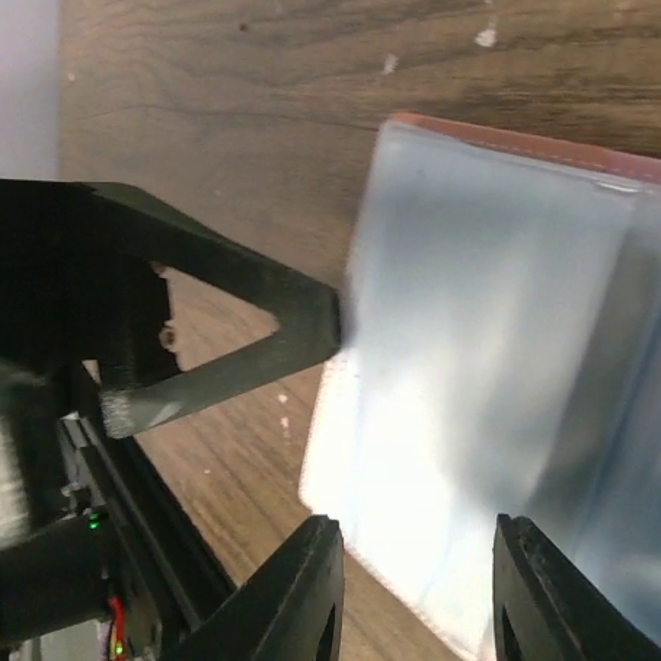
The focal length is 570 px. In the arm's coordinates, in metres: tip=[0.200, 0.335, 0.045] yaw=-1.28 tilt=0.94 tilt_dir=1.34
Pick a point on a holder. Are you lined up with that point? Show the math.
Holder: pixel (529, 361)
Where the gripper would land if lowered straight down: (492, 526)
Gap right in the picture ≈ 0.009 m
Gap up in the picture ≈ 0.032 m
Picture right, in the arm's axes = (cos(yaw), sin(yaw)) = (cos(-1.28), sin(-1.28)) = (0.287, -0.958)
Picture up, in the arm's axes = (-sin(yaw), cos(yaw)) = (0.958, 0.287)
Move = gap right × picture right + gap up × picture up = 0.009 × (0.287, -0.958) + 0.032 × (0.958, 0.287) = (0.033, 0.001) m
New position = tip + move = (0.200, 0.335) + (0.033, 0.001) = (0.233, 0.336) m
Distance to move = √(0.033² + 0.001²) = 0.033 m
Lined up (within 0.02 m)? 0.033 ≥ 0.02, so no
